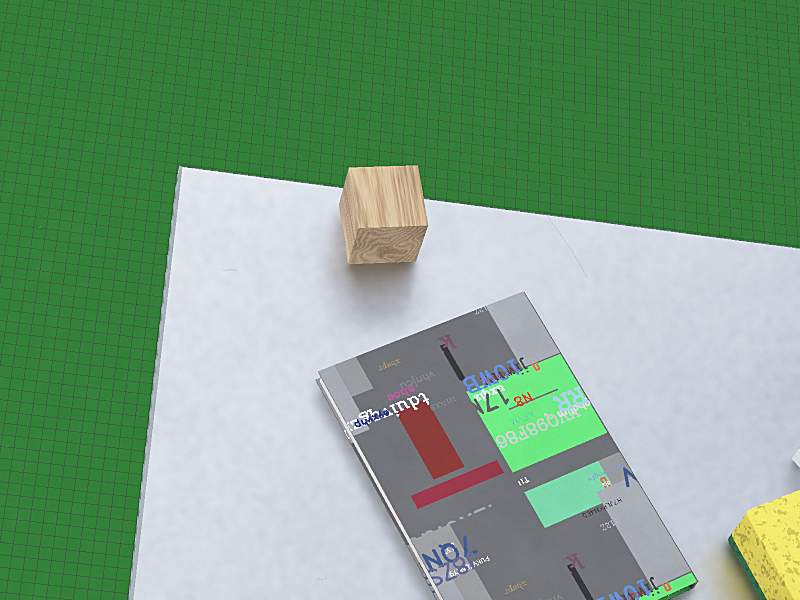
**Question:** the depth at the spot at pixel (x=77, y=55) (metres)? Answer in a sentence.
**Answer:** From where the picture was taken, the spot at pixel (x=77, y=55) is about 2.48 metres away.

**Question:** How long would a straight line from the block at pixel (x=383, y=214) to the spot at pixel (x=255, y=142) be (metres)? Answer in a sentence.
**Answer:** The block at pixel (x=383, y=214) and the spot at pixel (x=255, y=142) are 1.19 metres apart.

**Question:** Check which of the block at pixel (x=383, y=214) and the spot at pixel (x=34, y=252) is farther from the camera. Answer in a sentence.
**Answer:** From the camera's viewpoint, the farther of the block at pixel (x=383, y=214) and the spot at pixel (x=34, y=252) is the spot at pixel (x=34, y=252).

